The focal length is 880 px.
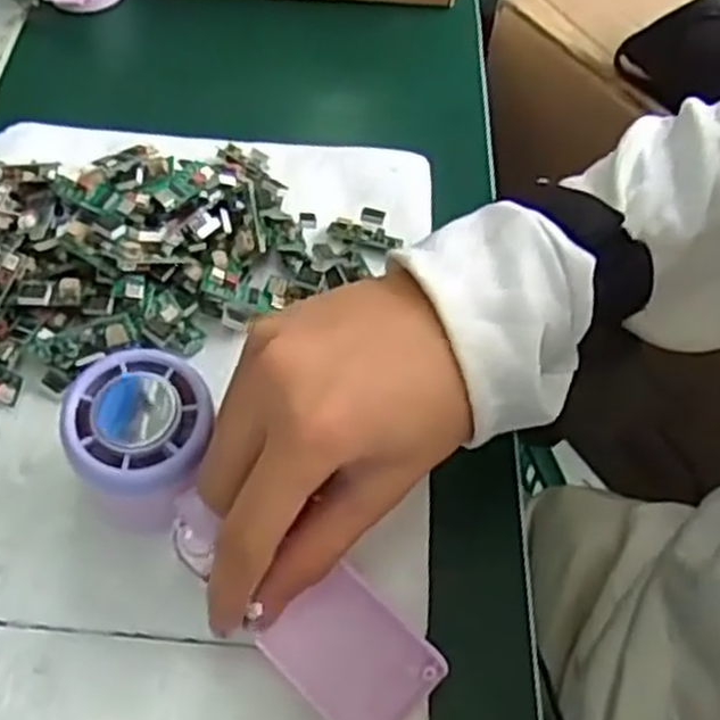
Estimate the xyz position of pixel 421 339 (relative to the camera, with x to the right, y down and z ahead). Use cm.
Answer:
(2.0, -0.8, 29.8)

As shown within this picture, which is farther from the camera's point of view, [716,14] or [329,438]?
[716,14]

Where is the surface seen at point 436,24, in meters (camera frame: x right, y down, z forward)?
(0.050, -0.225, 0.572)

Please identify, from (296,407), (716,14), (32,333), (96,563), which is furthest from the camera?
(716,14)

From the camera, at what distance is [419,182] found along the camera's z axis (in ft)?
1.54

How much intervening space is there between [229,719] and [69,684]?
59 millimetres

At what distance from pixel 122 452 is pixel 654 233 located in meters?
0.21

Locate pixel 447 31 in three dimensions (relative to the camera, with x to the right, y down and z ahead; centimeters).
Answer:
(5.7, -21.9, 56.9)

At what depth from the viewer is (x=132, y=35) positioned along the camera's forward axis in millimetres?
565

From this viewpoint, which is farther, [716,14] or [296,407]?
[716,14]

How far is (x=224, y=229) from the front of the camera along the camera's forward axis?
1.345 feet

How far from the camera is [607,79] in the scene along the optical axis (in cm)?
54.7

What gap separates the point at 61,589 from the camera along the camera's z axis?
1.123 feet

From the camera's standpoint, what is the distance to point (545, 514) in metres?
0.54

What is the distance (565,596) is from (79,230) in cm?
33.3

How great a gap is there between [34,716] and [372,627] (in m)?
0.12

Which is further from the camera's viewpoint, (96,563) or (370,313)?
(96,563)

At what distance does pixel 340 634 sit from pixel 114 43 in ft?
1.38

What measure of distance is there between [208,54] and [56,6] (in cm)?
10.2

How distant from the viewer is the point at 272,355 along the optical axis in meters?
0.28

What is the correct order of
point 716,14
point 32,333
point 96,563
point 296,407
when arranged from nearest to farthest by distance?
point 296,407 → point 96,563 → point 32,333 → point 716,14

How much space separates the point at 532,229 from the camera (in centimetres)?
32.1

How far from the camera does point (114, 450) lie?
316mm
